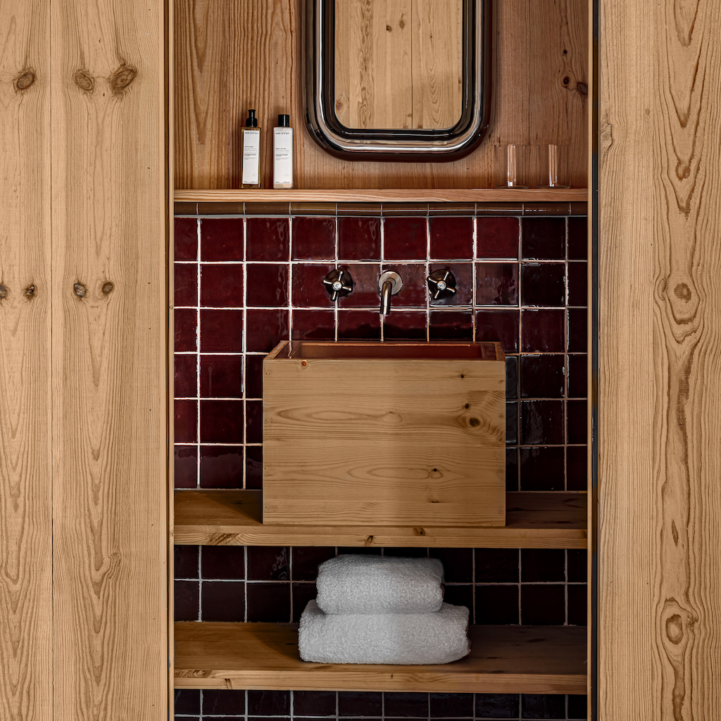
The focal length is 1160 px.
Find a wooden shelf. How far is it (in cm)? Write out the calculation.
Position in the image: (382, 196)
Opposite edges: (174, 196), (587, 196)
Size in the image = 587 - 174 = 413 px
True size ≈ 85.6 cm
Distance from the camera = focal length × true size / size in the image = 1160 × 85.6 / 413 = 240.4 cm
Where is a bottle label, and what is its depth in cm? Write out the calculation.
Position in the image: (251, 156)
Opposite edges: (251, 127), (251, 184)
Size in the image = 184 - 127 = 57 px
True size ≈ 12.4 cm
Distance from the camera = focal length × true size / size in the image = 1160 × 12.4 / 57 = 252.4 cm
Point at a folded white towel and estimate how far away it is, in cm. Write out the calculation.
Position in the image: (384, 636)
Opposite edges: (298, 638), (467, 635)
Size in the image = √((467 - 298)² + (638 - 635)²) = 169 px
True size ≈ 34.5 cm
Distance from the camera = focal length × true size / size in the image = 1160 × 34.5 / 169 = 236.8 cm
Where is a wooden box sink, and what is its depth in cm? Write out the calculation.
Position in the image: (384, 434)
Opposite edges: (263, 434), (503, 434)
Size in the image = 503 - 263 = 240 px
True size ≈ 48.1 cm
Distance from the camera = focal length × true size / size in the image = 1160 × 48.1 / 240 = 232.5 cm
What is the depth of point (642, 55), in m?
2.024
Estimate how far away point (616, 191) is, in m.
2.037
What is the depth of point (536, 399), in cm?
262.5
